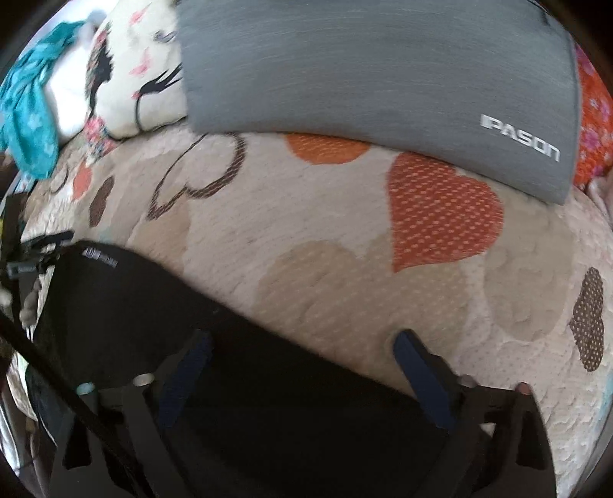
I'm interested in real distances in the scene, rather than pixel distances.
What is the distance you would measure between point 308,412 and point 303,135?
19.5 centimetres

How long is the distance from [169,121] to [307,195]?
0.802 ft

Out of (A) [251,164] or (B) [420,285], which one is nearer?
(B) [420,285]

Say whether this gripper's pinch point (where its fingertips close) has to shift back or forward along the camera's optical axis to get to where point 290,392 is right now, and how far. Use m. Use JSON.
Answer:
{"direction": "back", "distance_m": 0.023}

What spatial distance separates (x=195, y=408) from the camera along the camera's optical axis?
4.22 inches

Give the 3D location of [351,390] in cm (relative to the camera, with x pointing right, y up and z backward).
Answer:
(2.4, -6.2, -10.3)

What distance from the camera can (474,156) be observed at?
0.122 m

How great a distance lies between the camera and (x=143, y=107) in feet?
0.664

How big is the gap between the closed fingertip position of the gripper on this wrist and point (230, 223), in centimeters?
8.7

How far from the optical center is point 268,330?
0.123m

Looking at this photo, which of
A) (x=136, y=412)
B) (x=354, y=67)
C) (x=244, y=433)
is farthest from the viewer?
(x=354, y=67)

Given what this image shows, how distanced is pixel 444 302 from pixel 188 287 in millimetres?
153

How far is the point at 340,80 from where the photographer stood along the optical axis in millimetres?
133

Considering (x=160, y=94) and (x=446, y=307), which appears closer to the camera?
(x=446, y=307)

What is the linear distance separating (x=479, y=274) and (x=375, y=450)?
0.112m

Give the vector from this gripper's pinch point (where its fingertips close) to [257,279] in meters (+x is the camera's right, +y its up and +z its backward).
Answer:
(-0.027, 0.027, -0.006)

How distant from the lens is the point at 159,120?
0.226 metres

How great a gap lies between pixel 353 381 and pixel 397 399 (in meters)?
0.025

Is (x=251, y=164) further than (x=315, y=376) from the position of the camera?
Yes

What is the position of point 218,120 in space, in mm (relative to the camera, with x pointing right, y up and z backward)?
(-85, 143, -193)

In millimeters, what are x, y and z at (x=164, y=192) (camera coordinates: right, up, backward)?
(-136, 70, -195)

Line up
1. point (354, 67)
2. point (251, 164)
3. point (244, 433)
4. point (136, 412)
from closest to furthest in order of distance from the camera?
point (136, 412), point (244, 433), point (354, 67), point (251, 164)

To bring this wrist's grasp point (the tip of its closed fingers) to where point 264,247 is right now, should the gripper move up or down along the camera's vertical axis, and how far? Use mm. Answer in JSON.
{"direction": "up", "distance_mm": 46}

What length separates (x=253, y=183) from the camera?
0.544ft

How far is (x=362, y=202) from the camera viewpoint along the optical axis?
141 mm

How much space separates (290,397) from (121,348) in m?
0.132

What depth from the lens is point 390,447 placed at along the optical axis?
0.084 m
